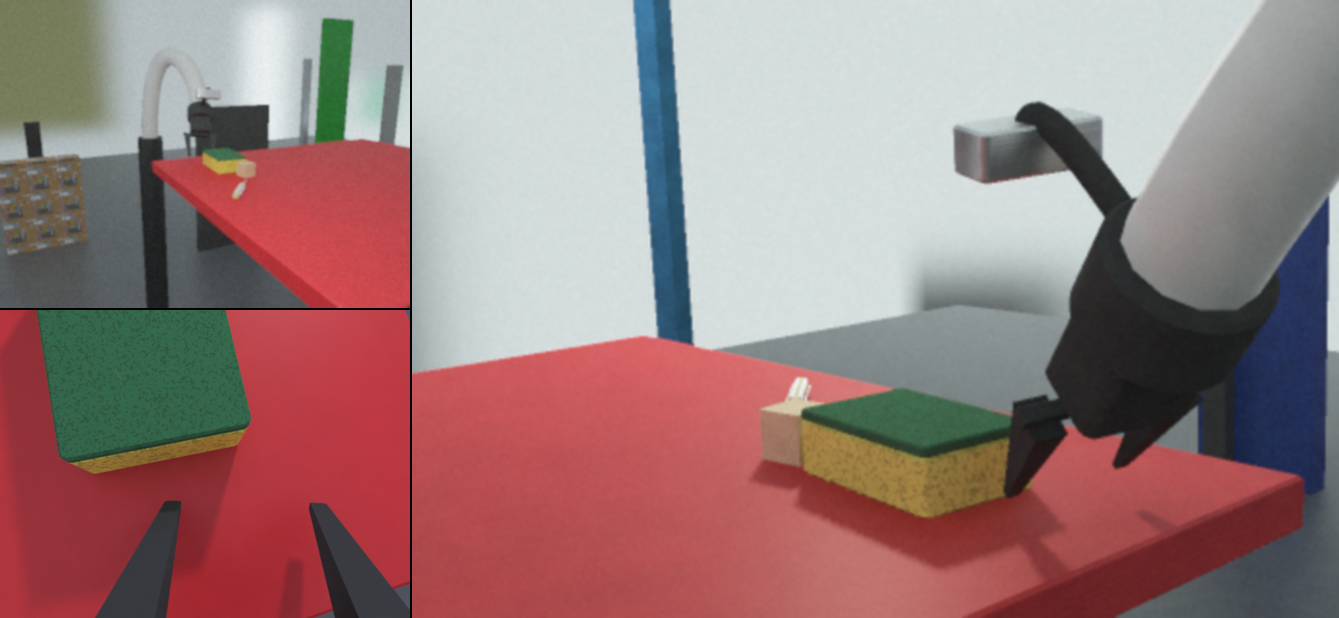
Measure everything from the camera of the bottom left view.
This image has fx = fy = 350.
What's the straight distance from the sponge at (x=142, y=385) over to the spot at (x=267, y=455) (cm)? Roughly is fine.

~7 cm

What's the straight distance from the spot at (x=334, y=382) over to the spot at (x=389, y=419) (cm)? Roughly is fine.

~3 cm

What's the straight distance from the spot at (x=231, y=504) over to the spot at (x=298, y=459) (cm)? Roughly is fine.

~4 cm

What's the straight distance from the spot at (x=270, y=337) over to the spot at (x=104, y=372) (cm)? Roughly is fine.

~9 cm

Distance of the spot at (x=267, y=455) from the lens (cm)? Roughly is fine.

~17 cm

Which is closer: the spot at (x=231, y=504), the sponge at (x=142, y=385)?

The sponge at (x=142, y=385)

